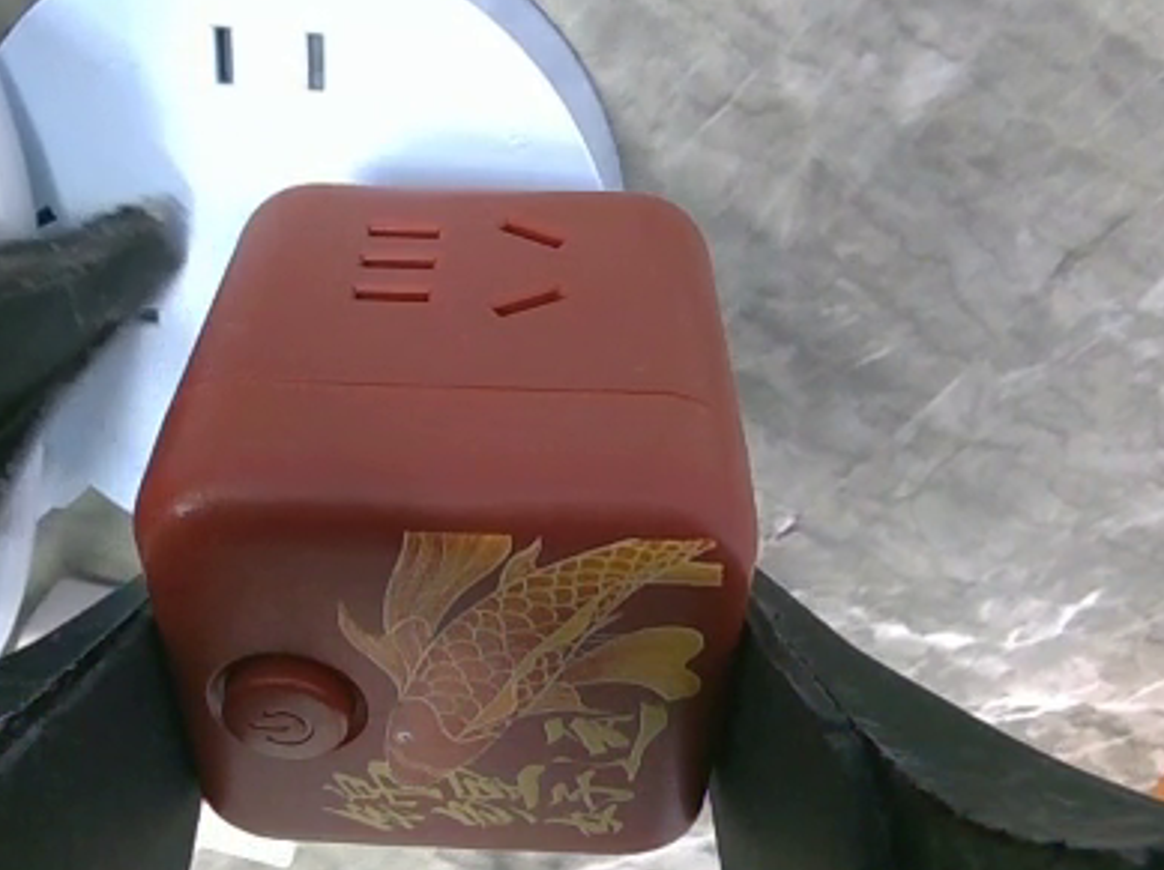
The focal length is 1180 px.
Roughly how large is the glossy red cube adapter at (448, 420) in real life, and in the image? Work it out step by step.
Real size ≈ 7.4 cm
Edge pixels: (436, 843), (455, 192)
Size in the image = √((455 − 436)² + (843 − 192)²) = 651 px
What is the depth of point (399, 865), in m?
0.27
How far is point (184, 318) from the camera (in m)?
0.18
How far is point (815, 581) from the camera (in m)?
0.22
